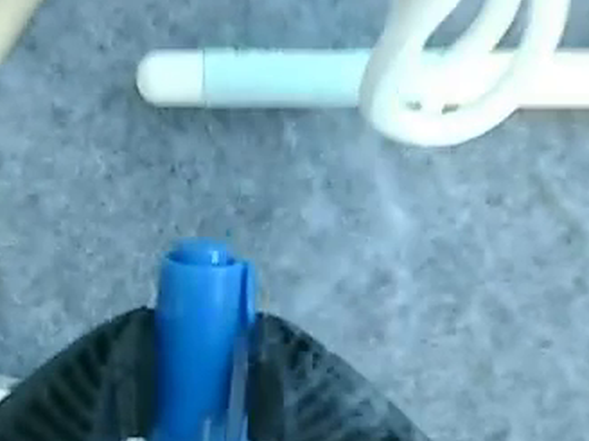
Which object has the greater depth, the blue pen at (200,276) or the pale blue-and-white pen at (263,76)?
The pale blue-and-white pen is farther.
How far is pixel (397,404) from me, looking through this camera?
That's 7.2 in.
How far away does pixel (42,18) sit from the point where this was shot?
That's 7.2 in.
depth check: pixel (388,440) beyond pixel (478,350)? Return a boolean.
False
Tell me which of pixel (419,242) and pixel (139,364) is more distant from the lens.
Pixel (419,242), I'd say.
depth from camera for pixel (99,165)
Looks like 7.1 in.
